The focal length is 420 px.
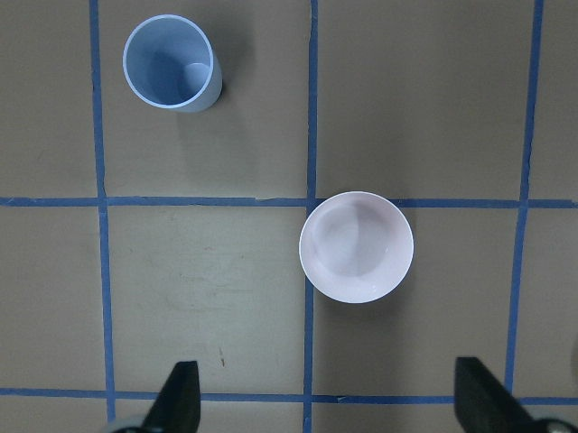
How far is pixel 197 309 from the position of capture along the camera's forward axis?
0.496 meters

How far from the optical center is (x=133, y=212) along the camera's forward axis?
484 millimetres

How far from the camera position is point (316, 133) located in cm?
47.0

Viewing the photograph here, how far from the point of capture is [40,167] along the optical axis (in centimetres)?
48.0

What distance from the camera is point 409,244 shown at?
1.460 feet

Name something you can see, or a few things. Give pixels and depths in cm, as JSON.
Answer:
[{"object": "brown table", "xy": [208, 299], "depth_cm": 49.5}, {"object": "pink bowl", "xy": [356, 245], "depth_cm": 48.3}]

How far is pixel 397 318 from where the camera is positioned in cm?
49.4

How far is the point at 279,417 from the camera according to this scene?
1.673 feet

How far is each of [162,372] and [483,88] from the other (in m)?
0.498

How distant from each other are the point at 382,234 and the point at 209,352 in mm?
249

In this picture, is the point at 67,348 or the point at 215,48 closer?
the point at 215,48

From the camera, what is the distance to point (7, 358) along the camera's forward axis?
20.00 inches

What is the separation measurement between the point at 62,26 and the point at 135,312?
0.335 metres

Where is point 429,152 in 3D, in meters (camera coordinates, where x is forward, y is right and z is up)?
(0.471, 0.154, 0.072)

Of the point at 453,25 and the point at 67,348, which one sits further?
the point at 67,348

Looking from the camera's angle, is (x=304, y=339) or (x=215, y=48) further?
(x=304, y=339)

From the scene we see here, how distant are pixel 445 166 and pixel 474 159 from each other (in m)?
0.033

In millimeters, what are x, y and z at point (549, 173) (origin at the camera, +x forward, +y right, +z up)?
(471, 290, 48)
